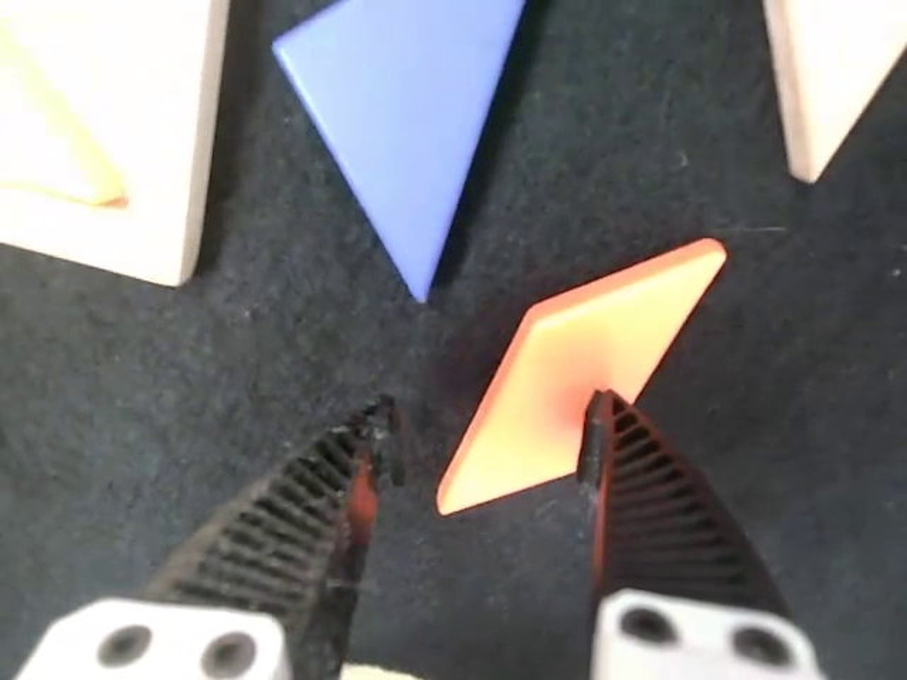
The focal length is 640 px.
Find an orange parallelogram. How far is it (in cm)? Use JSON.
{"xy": [581, 370], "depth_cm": 12.2}
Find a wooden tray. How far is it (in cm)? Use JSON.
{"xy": [126, 213], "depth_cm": 11.1}
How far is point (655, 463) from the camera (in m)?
0.105
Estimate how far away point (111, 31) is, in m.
0.101
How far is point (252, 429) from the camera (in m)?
0.136
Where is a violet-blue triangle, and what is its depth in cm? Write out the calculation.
Position in the image: (404, 106)
Endpoints: (294, 91), (474, 151)
Size in pixels = √((474 - 294)² + (151 - 91)²) = 190 px
Real size ≈ 3.0 cm
Distance from the camera = focal length × real size / size in pixels = 640 × 3.0 / 190 = 10.1 cm
